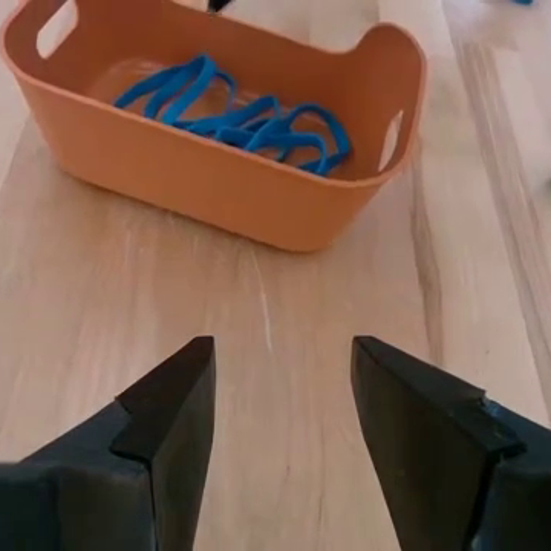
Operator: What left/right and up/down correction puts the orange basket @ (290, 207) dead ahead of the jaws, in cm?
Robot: Right 0.9 centimetres, up 1.7 centimetres
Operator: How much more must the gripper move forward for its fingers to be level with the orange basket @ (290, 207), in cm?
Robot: 9.1 centimetres
